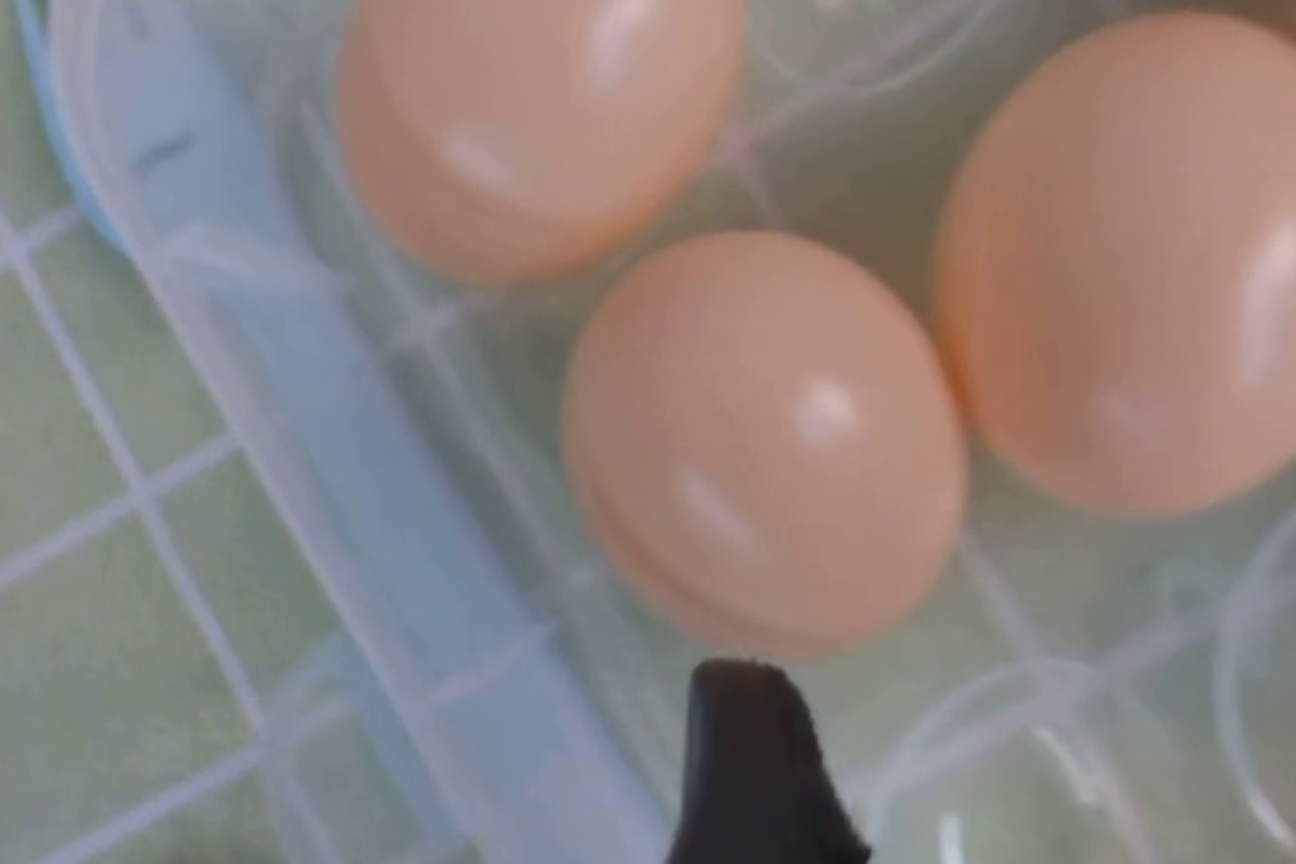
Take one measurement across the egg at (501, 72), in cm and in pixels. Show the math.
True size: about 4.7 cm
Edges: (340, 72), (738, 72)
Apparent size = 738 - 340 = 398 px
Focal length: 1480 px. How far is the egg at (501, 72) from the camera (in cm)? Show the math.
Depth = focal length * true size / apparent size = 1480 * 4.7 / 398 = 17.5 cm
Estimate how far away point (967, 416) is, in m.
0.170
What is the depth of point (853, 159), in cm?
19.7
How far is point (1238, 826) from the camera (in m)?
0.184
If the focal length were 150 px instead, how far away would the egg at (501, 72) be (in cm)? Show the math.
Depth = focal length * true size / apparent size = 150 * 4.7 / 398 = 1.8 cm
